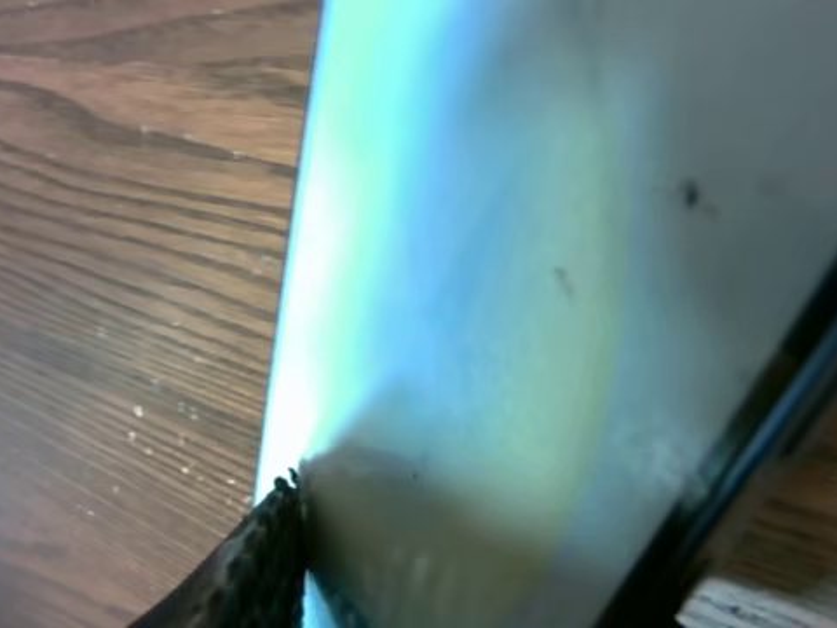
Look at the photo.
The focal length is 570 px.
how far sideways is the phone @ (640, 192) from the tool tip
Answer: right 24 mm
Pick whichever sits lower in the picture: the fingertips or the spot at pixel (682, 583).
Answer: the spot at pixel (682, 583)
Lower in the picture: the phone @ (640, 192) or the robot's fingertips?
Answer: the robot's fingertips
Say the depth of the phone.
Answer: 63 mm
